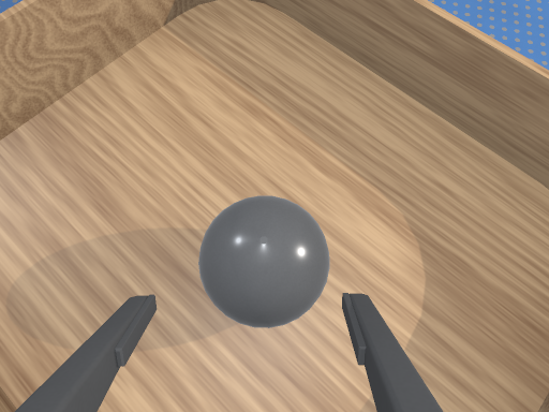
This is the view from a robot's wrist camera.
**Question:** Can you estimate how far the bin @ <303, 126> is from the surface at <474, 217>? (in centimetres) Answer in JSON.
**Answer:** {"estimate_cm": 10.9}

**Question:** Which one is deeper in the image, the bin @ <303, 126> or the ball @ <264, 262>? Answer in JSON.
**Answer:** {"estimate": "bin"}

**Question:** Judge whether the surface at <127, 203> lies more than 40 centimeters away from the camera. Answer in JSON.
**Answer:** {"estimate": false}

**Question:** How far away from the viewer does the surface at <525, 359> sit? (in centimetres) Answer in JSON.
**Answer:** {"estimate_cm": 17.8}

